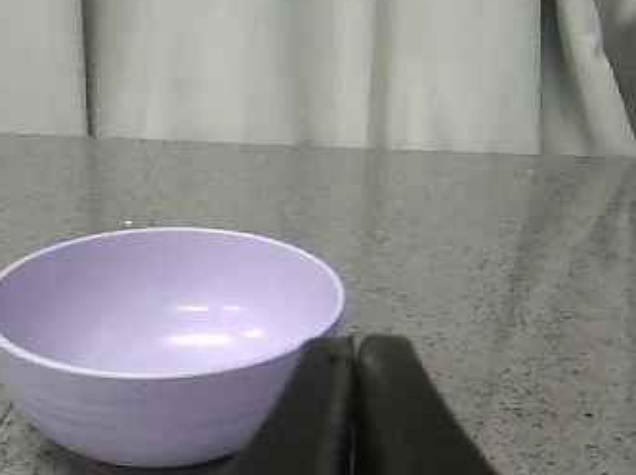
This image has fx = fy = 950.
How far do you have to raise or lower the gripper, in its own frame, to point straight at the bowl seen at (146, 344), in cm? 14.2 cm down.
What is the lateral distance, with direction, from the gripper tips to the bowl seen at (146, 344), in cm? 8.7 cm to the left.
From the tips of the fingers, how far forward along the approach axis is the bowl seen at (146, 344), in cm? 24.7 cm.
